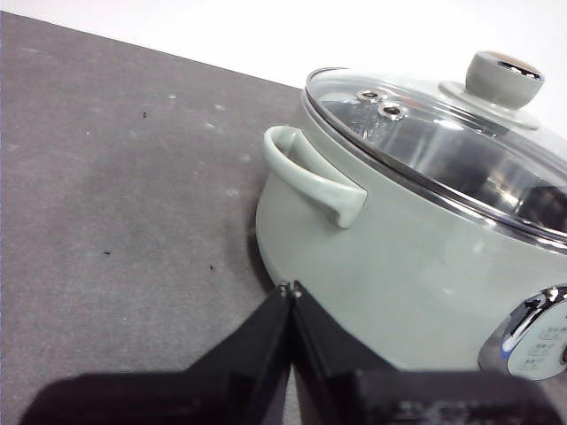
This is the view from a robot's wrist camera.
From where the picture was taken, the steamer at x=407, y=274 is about 20.9 cm away.
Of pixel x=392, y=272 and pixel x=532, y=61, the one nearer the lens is pixel x=392, y=272.
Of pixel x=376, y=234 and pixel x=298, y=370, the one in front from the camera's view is pixel x=298, y=370.
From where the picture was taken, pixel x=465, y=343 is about 21.5 cm away.
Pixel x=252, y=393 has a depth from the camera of 7.2 cm.
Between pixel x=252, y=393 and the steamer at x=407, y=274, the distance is 15.2 cm.
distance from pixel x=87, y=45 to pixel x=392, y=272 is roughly 59.6 cm
